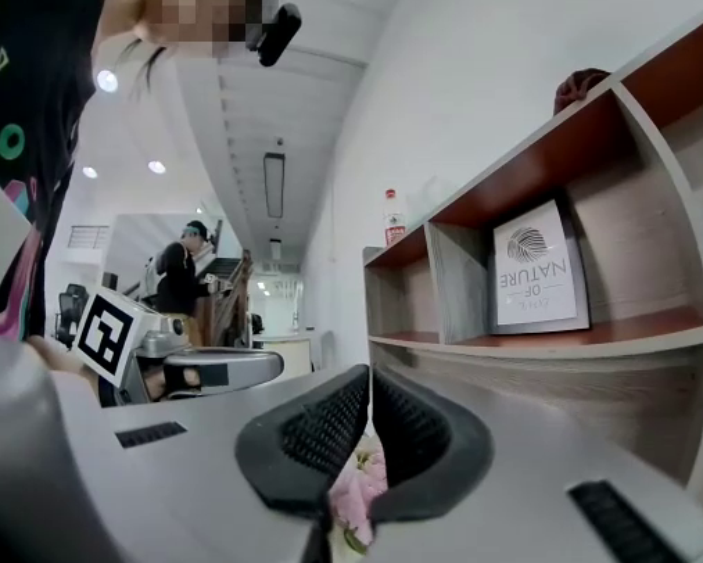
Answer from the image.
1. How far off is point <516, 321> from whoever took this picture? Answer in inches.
9.9 in.
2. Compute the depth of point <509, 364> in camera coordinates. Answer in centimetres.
29.3 cm.
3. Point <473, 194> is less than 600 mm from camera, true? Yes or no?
Yes.
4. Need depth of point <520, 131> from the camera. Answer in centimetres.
25.5 cm.
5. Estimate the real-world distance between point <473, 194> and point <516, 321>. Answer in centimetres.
19.3 cm.
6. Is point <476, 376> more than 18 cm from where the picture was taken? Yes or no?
Yes.
